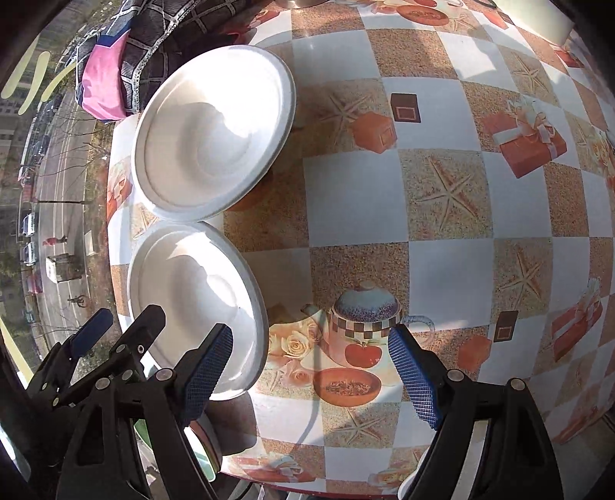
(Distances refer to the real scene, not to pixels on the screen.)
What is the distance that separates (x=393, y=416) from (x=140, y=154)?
278 mm

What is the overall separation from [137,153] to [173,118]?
0.045 metres

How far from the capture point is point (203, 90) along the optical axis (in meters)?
0.146

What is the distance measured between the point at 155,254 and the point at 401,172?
18.3cm

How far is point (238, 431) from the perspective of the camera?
0.187 metres

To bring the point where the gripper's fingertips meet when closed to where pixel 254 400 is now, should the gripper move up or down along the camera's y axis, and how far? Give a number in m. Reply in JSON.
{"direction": "down", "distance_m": 0.082}

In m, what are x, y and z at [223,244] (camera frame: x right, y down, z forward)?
(-0.046, -0.010, 0.126)

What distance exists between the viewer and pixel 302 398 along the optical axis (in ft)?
0.542

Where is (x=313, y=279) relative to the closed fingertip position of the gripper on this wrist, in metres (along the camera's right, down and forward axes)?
(0.002, -0.025, 0.024)

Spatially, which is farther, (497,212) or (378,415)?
(378,415)

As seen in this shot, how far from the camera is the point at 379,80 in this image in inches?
5.04

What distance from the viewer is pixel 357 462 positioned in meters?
0.161

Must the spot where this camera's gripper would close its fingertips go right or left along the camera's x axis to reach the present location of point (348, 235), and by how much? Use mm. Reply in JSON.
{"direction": "right", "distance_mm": 24}

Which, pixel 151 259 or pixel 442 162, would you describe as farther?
pixel 151 259

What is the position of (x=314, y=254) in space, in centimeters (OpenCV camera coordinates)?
(0.4, -0.6, 15.2)

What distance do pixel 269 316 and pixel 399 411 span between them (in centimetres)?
12.5

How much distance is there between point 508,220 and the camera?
0.117 metres

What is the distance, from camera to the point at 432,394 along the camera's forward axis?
0.200 ft

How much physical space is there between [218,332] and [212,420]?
0.581 feet

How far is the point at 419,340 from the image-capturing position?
0.140m

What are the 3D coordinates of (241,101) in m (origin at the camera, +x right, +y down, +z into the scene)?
(-0.052, -0.127, 0.150)

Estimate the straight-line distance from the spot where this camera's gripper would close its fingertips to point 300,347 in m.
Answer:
0.040

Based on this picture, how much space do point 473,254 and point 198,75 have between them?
242mm

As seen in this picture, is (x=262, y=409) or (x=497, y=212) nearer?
(x=497, y=212)

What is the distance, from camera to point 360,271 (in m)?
0.146
